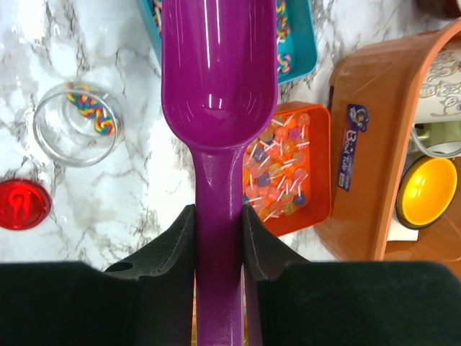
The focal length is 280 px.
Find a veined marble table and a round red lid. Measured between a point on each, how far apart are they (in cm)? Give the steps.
Veined marble table: at (73, 35), depth ≈ 30.8 cm
Round red lid: at (22, 204), depth ≈ 33.6 cm
Difference in the image plane ≈ 20.4 cm
Depth difference = 33.6 - 30.8 = 2.8 cm
Distance = sqrt(difference in the image plane^2 + depth difference^2) = sqrt(20.4^2 + 2.8^2) = 20.6 cm
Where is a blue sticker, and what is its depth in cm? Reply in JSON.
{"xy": [347, 147], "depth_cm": 38.8}
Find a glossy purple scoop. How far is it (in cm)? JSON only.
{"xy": [216, 86], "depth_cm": 16.3}
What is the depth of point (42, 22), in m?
0.296
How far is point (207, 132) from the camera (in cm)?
14.7
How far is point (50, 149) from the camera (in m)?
0.336
